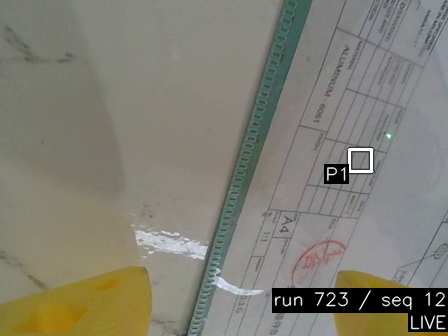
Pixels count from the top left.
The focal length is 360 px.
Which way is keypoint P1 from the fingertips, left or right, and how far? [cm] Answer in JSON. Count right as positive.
{"right_cm": 3.8}
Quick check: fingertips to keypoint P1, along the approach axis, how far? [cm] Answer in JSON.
{"answer_cm": 3.7}
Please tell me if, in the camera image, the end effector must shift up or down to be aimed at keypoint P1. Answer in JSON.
{"answer": "up"}
